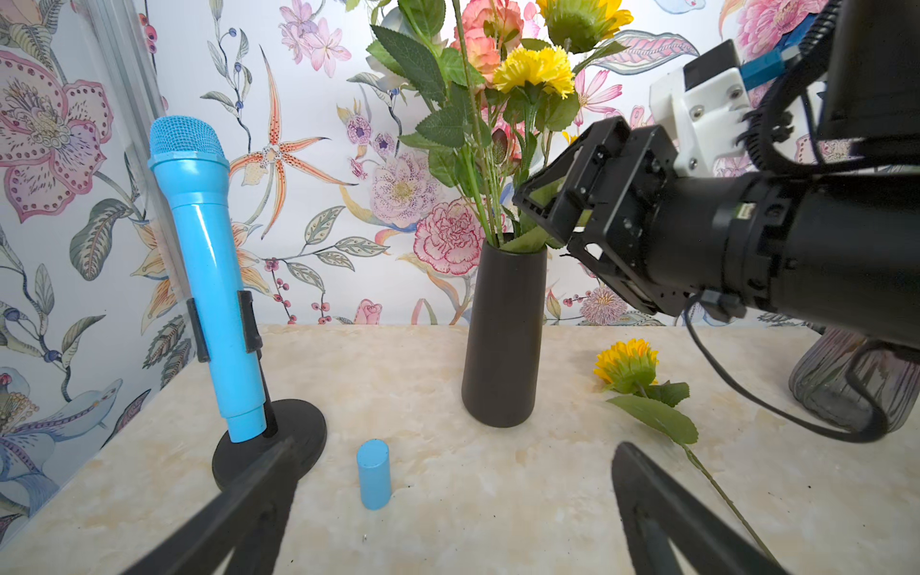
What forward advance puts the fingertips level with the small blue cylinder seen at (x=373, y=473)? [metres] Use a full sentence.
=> Along the gripper's pointing direction, the small blue cylinder seen at (x=373, y=473) lies ahead of the fingertips by 0.124 metres.
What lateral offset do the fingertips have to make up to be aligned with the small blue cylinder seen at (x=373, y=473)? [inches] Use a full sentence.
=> The side-to-side move that centers the gripper on the small blue cylinder seen at (x=373, y=473) is 2.9 inches left.
